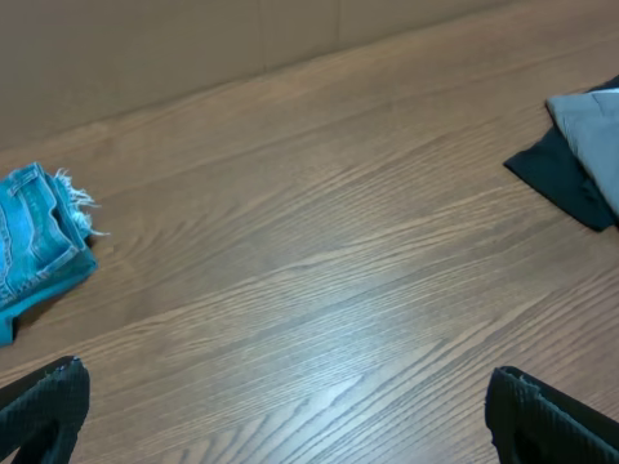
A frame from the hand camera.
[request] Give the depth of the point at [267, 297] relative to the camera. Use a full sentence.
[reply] Measured from the camera, the point at [267, 297] is 53.3 cm away.
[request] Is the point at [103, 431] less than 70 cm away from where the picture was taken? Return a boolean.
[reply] true
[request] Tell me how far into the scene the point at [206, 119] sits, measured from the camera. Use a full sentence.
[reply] The point at [206, 119] has a depth from the camera of 68.9 cm.
